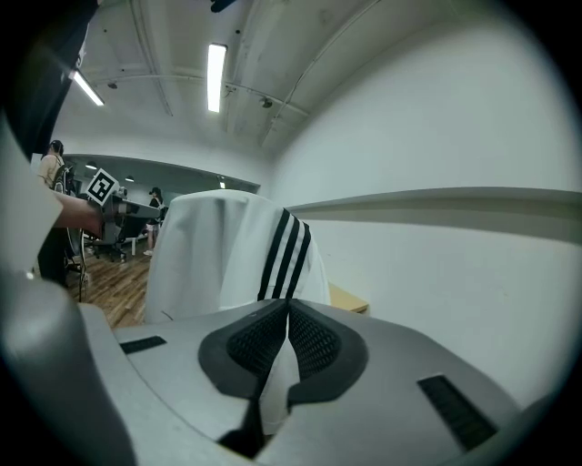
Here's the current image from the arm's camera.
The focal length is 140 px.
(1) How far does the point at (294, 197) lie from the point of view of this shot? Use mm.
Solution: About 1894 millimeters from the camera.
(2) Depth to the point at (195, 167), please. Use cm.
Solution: Maybe 265.6 centimeters.
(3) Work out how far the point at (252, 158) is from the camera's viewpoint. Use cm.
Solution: 321.9 centimeters from the camera.
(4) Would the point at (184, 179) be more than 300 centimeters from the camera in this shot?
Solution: yes
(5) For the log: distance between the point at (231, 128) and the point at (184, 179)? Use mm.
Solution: They're about 3962 millimeters apart.
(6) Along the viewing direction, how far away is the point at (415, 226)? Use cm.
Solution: 63.1 centimeters from the camera.
